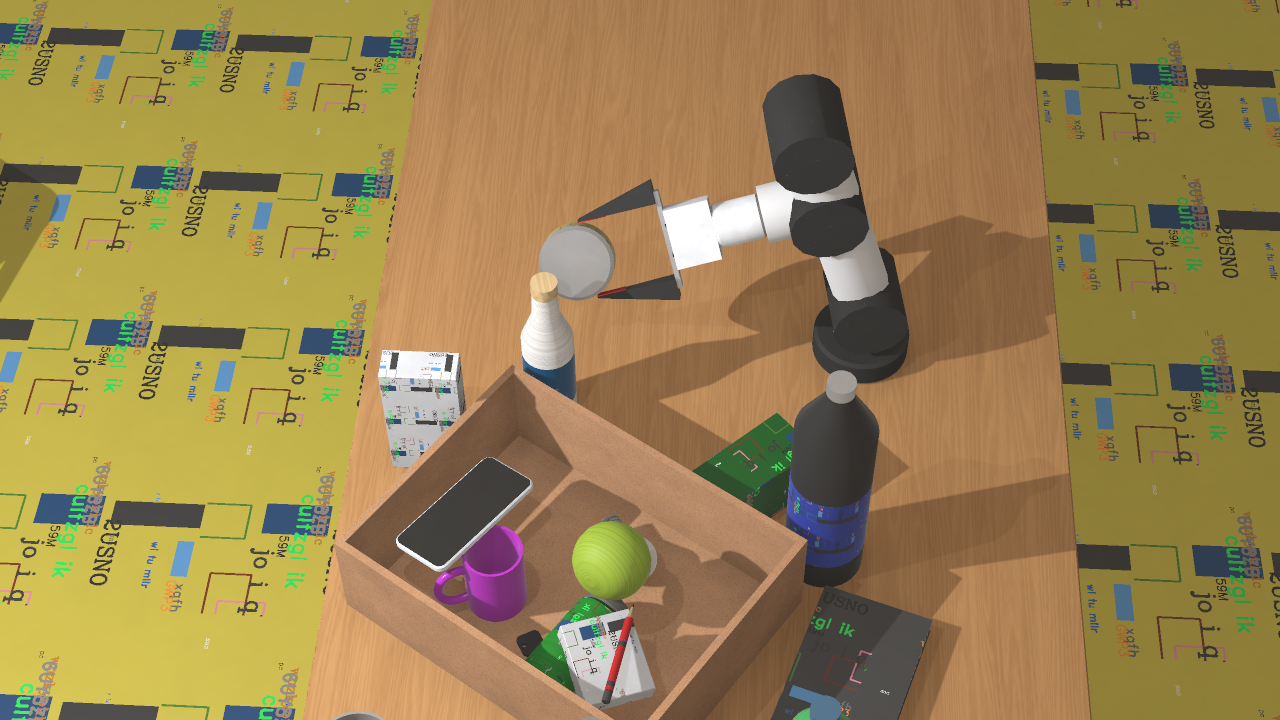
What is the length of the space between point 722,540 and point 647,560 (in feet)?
0.444

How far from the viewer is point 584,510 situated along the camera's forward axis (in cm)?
236.8

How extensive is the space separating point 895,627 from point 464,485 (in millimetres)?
492

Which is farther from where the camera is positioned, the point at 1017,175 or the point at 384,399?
the point at 1017,175

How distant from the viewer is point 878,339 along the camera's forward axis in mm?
2433

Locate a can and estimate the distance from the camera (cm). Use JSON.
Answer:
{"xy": [578, 260], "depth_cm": 233.4}

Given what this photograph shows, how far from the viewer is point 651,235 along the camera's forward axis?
2636mm

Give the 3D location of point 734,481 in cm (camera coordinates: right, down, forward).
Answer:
(10.4, 13.4, 229.9)

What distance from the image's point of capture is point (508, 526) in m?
2.355

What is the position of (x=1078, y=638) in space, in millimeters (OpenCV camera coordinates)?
(475, 302, 2262)

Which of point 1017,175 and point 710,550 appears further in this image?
point 1017,175

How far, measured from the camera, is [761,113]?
2772 mm

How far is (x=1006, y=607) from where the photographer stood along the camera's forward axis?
2.288m

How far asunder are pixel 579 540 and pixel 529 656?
0.132 metres

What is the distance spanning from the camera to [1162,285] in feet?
11.720

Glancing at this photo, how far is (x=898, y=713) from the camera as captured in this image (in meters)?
2.180

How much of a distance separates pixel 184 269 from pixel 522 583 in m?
1.558

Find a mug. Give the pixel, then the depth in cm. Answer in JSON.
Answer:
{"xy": [490, 576], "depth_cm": 220.6}

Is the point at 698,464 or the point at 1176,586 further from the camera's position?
the point at 1176,586
